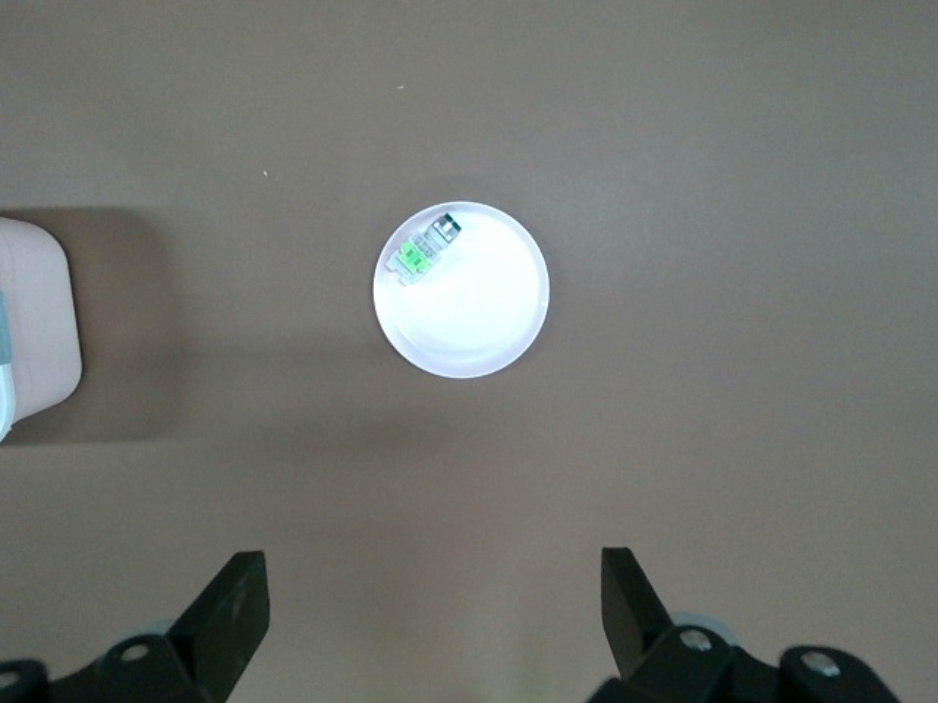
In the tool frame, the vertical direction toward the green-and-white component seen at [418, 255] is up.
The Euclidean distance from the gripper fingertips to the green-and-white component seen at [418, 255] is 444 millimetres.
